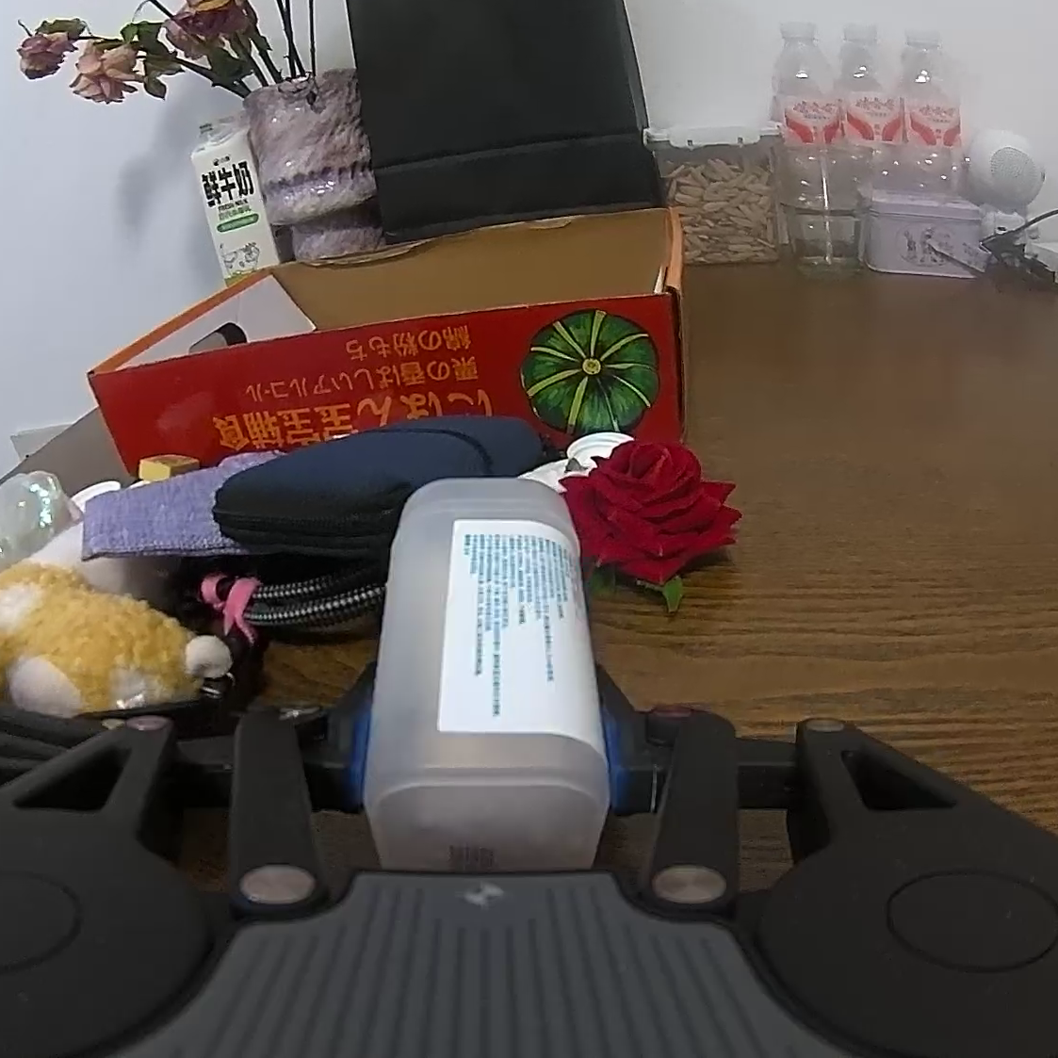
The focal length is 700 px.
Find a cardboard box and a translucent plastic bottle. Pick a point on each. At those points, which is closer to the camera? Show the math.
Cardboard box: at (550, 324), depth ~ 28.6 cm
Translucent plastic bottle: at (487, 745), depth ~ 9.2 cm
Depths: 9.2 < 28.6
Closer: translucent plastic bottle
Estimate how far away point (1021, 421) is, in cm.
26.8
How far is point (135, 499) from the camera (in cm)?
23.7
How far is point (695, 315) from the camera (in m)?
0.459
